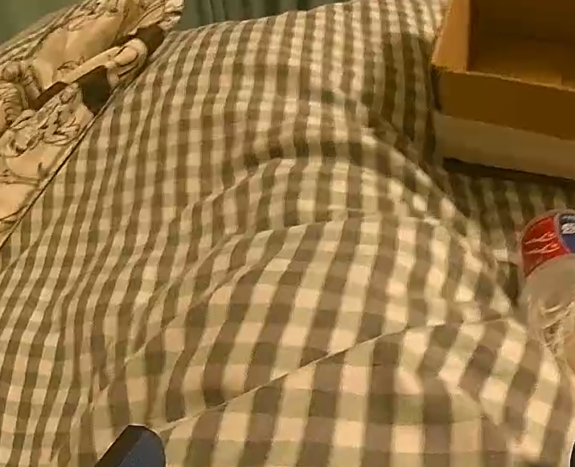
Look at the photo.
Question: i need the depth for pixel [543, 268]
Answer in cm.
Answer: 23 cm

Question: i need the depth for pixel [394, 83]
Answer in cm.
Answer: 41 cm

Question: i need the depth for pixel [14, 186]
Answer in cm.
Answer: 38 cm

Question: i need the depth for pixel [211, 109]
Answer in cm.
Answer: 38 cm

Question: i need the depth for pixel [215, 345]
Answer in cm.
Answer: 20 cm

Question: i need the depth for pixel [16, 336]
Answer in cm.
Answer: 30 cm

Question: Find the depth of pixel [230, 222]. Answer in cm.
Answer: 32 cm

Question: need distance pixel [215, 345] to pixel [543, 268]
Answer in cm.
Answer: 17 cm

